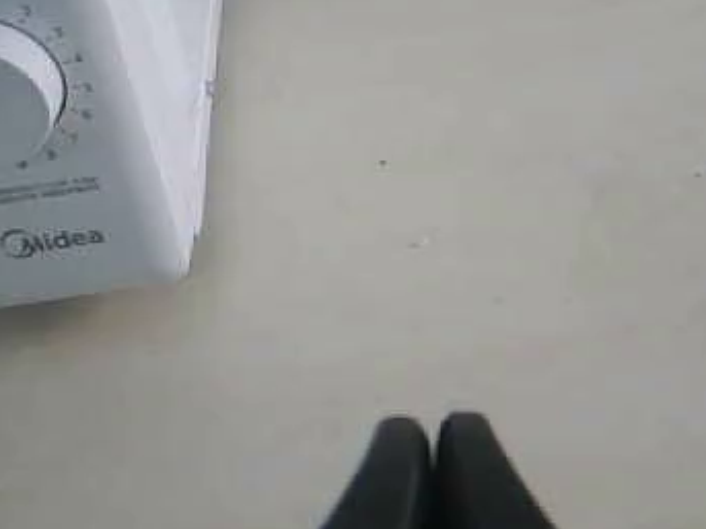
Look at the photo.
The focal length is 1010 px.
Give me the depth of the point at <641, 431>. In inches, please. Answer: 13in
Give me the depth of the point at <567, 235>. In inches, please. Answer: 16in
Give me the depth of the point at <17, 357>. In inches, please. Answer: 16in
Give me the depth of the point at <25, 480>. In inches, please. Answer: 14in
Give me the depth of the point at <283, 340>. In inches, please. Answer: 15in
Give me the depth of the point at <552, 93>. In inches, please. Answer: 20in
